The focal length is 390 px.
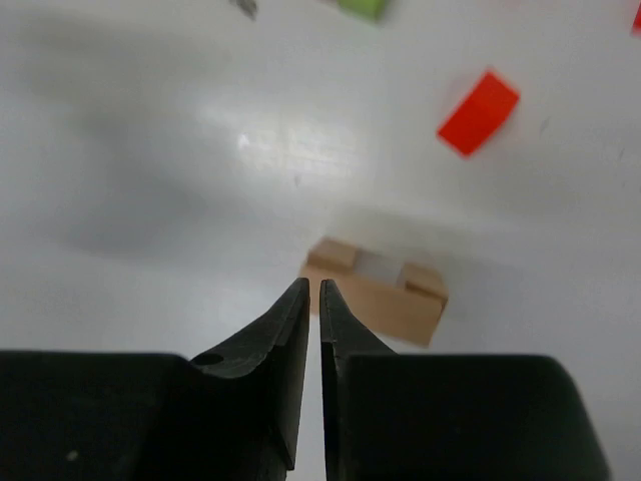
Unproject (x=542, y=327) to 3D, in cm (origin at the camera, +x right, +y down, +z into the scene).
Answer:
(13.6, 5.7, 24.9)

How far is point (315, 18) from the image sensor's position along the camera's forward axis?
24.1 centimetres

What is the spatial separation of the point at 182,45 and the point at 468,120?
189mm

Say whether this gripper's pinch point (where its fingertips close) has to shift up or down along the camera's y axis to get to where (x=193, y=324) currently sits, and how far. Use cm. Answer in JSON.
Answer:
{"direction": "down", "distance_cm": 4.5}

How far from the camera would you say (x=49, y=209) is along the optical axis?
295 mm

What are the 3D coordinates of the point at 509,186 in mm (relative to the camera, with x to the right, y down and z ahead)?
(110, -31, 238)

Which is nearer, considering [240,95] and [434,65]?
[434,65]

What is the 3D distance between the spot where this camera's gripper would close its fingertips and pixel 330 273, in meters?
0.06

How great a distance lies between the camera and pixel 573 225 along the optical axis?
23.6 cm

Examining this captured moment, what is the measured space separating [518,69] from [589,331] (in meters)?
0.17

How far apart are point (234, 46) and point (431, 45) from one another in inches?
4.86

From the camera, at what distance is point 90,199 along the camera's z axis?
28.7cm

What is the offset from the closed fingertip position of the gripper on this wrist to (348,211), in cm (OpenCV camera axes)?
(1.8, -3.6, 10.8)

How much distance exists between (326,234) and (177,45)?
15.9cm

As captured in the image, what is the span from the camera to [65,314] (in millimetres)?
308

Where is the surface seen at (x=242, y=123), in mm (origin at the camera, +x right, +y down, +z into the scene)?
(-57, -75, 259)

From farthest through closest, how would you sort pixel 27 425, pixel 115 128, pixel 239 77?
pixel 115 128, pixel 239 77, pixel 27 425

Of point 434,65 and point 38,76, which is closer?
point 434,65

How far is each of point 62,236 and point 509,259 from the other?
321mm

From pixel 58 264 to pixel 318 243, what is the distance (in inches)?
8.38

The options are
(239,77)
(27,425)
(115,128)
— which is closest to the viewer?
(27,425)

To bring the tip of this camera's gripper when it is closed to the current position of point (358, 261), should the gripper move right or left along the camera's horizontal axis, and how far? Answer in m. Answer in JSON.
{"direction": "right", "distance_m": 0.025}

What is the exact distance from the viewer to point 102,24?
26.4 centimetres

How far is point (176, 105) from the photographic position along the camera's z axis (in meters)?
0.27

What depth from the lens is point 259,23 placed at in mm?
246

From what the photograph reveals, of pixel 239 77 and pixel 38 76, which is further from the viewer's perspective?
pixel 38 76

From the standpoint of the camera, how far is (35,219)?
0.30 metres
